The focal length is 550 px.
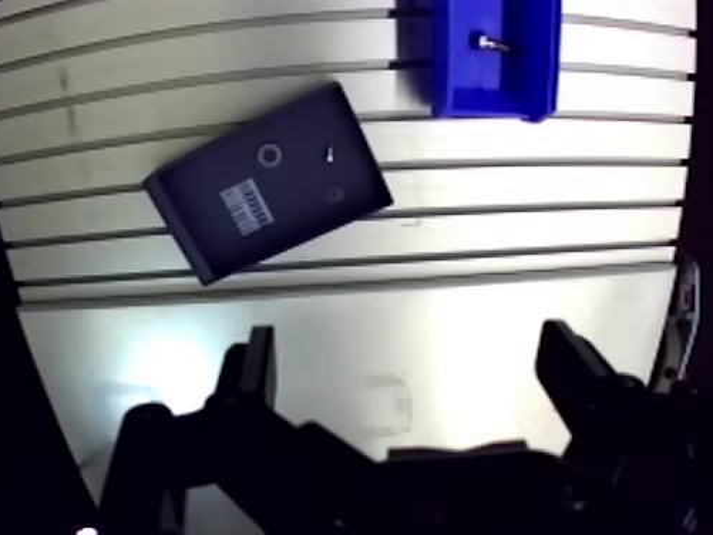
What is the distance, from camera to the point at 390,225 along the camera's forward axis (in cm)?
55.7

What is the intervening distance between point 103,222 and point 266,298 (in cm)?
19.4

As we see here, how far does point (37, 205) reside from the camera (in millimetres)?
518

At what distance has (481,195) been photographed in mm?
549

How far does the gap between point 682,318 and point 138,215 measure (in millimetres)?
660

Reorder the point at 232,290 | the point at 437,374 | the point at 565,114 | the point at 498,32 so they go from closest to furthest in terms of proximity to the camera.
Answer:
the point at 498,32 → the point at 565,114 → the point at 232,290 → the point at 437,374

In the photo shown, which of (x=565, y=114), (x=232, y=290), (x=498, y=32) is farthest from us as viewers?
(x=232, y=290)

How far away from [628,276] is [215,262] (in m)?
0.468

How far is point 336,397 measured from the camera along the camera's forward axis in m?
0.628

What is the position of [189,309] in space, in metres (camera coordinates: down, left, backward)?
(0.045, 0.179, -0.570)

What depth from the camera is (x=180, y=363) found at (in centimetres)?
59.6

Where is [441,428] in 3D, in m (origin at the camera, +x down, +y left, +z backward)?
(0.201, -0.109, -0.659)

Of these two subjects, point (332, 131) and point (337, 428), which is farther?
point (337, 428)

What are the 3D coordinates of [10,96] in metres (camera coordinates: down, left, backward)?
(-0.182, 0.356, -0.465)

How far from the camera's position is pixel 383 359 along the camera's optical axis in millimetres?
610

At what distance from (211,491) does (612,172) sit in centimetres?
64.1

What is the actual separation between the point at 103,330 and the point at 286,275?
0.225 meters

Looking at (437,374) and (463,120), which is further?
(437,374)

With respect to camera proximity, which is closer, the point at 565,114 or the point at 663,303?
the point at 565,114

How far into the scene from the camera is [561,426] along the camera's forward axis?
2.211ft

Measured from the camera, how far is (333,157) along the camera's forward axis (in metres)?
0.518

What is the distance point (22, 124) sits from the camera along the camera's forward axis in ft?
1.572

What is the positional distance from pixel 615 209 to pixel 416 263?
23.8 centimetres
